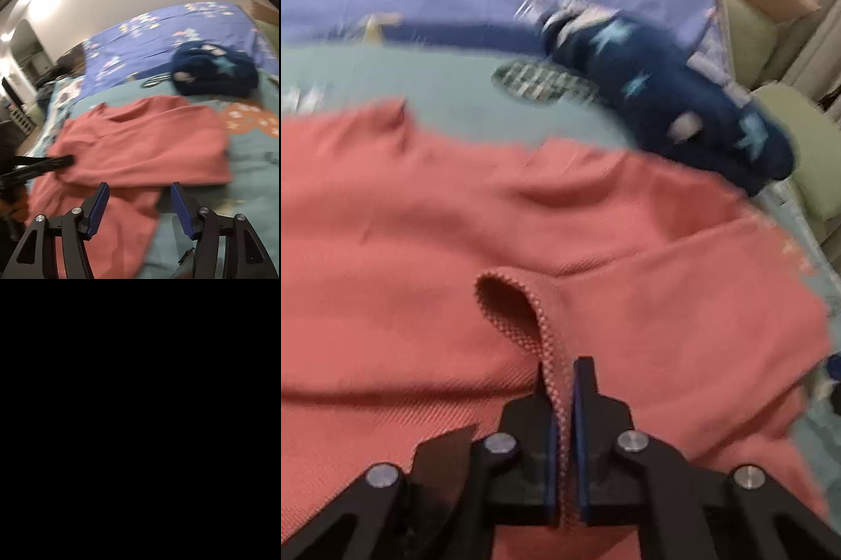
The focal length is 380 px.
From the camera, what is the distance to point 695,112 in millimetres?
294

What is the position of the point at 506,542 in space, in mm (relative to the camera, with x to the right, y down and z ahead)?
(-18, 85, 100)

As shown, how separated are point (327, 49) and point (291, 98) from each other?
0.357 ft

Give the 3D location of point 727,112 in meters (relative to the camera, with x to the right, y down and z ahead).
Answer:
(0.155, -0.156, 0.306)

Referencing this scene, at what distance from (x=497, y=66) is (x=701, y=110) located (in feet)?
0.683

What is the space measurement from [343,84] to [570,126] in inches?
7.78

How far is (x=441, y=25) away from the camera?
0.461 m

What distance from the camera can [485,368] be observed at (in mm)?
143

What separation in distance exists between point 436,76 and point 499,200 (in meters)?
0.176

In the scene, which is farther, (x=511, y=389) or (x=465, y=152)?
(x=465, y=152)

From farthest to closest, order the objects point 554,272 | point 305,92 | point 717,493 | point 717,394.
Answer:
point 305,92, point 554,272, point 717,394, point 717,493

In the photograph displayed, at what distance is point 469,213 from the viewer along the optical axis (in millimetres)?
187

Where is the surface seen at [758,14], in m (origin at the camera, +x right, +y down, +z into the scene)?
(0.719, -0.966, 0.988)

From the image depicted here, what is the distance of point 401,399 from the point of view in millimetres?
127

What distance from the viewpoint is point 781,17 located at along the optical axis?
1.008 m

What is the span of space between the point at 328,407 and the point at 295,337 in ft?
0.099

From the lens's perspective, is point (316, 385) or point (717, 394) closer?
point (316, 385)

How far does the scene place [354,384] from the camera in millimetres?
121

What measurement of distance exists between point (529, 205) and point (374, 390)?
13.6 centimetres

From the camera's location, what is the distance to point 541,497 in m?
0.065

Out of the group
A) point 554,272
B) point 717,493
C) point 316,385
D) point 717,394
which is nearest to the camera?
point 717,493

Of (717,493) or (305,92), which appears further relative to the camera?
(305,92)

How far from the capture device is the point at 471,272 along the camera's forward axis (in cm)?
16.9
